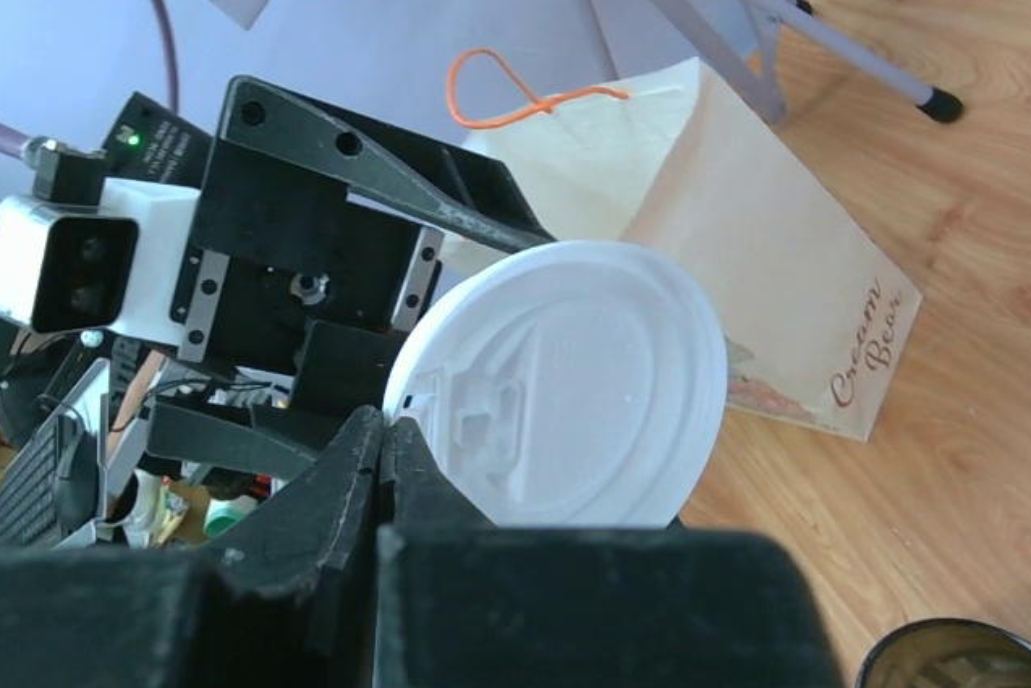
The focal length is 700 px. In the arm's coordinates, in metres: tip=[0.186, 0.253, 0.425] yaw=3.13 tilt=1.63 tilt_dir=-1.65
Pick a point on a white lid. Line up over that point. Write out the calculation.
White lid: at (555, 381)
Where the gripper would land: (505, 482)
Error right in the image: about 0.021 m
Error up in the image: about 0.017 m
Image right, in the arm's axes = (cos(yaw), sin(yaw)) = (cos(3.13), sin(3.13)) = (-1.000, 0.012)
Image up, in the arm's axes = (-sin(yaw), cos(yaw)) = (-0.012, -1.000)
Move = error right * image right + error up * image up = 0.021 * (-1.000, 0.012) + 0.017 * (-0.012, -1.000) = (-0.021, -0.017) m
Target = tip + move = (0.186, 0.253) + (-0.021, -0.017) = (0.165, 0.236) m
Distance to move = sqrt((-0.021)^2 + (-0.017)^2) = 0.027 m
Lined up before moving (within 0.02 m)? 0.027 >= 0.02, so no
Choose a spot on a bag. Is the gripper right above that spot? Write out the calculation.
Bag: at (700, 164)
Where the gripper would land: (505, 482)
Error right in the image: about 0.043 m
Error up in the image: about 0.225 m
Image right, in the arm's axes = (cos(yaw), sin(yaw)) = (cos(3.13), sin(3.13)) = (-1.000, 0.012)
Image up, in the arm's axes = (-sin(yaw), cos(yaw)) = (-0.012, -1.000)
Move = error right * image right + error up * image up = 0.043 * (-1.000, 0.012) + 0.225 * (-0.012, -1.000) = (-0.046, -0.224) m
Target = tip + move = (0.186, 0.253) + (-0.046, -0.224) = (0.140, 0.029) m
Distance to move = sqrt((-0.046)^2 + (-0.224)^2) = 0.229 m
Lined up (within 0.02 m)? 0.229 >= 0.02, so no
